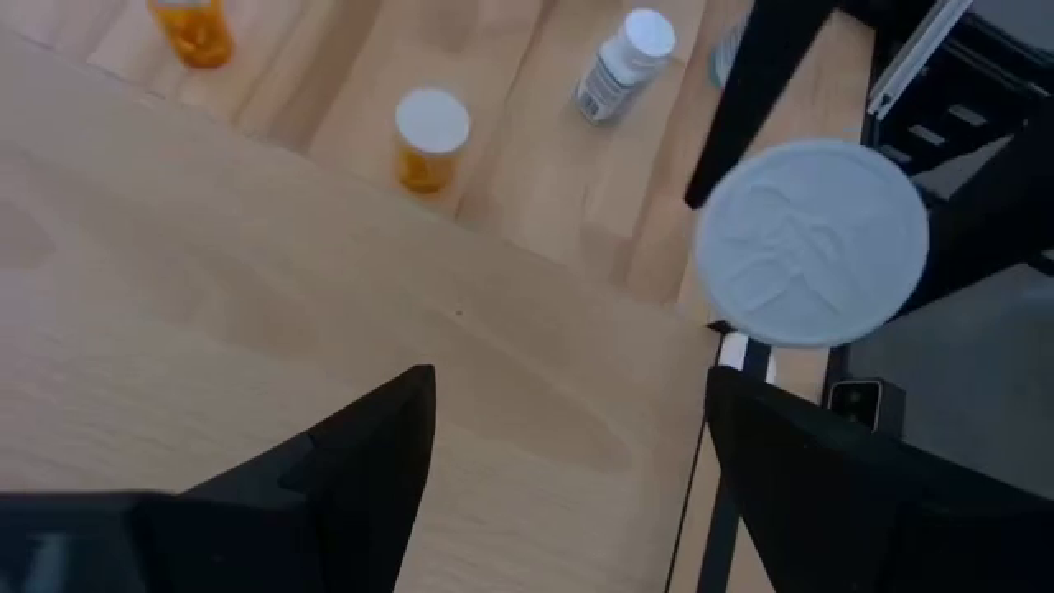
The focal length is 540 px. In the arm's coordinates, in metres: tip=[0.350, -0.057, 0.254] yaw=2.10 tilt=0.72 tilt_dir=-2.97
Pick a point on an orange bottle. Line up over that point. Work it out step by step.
Orange bottle: pixel (209, 55)
Going straight down, the gripper lands at: (473, 434)
Gap right in the picture: about -0.165 m
Gap up in the picture: about 0.251 m
Picture right, in the arm's axes = (cos(yaw), sin(yaw)) = (cos(2.10), sin(2.10)) = (-0.505, 0.863)
Picture up, in the arm's axes = (-sin(yaw), cos(yaw)) = (-0.863, -0.505)
Move = gap right * picture right + gap up * picture up = -0.165 * (-0.505, 0.863) + 0.251 * (-0.863, -0.505) = (-0.133, -0.269) m
New position = tip + move = (0.350, -0.057) + (-0.133, -0.269) = (0.217, -0.326) m
Length of the move = sqrt((-0.133)^2 + (-0.269)^2) = 0.300 m
Lined up to begin with (within 0.02 m)? 0.300 >= 0.02, so no
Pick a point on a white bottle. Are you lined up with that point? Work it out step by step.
White bottle: pixel (634, 51)
Going straight down, the gripper lands at: (473, 434)
Gap right in the picture: about 0.115 m
Gap up in the picture: about 0.265 m
Picture right, in the arm's axes = (cos(yaw), sin(yaw)) = (cos(2.10), sin(2.10)) = (-0.505, 0.863)
Picture up, in the arm's axes = (-sin(yaw), cos(yaw)) = (-0.863, -0.505)
Move = gap right * picture right + gap up * picture up = 0.115 * (-0.505, 0.863) + 0.265 * (-0.863, -0.505) = (-0.287, -0.035) m
New position = tip + move = (0.350, -0.057) + (-0.287, -0.035) = (0.063, -0.092) m
Length of the move = sqrt((-0.287)^2 + (-0.035)^2) = 0.289 m
Lined up (within 0.02 m)? 0.289 >= 0.02, so no
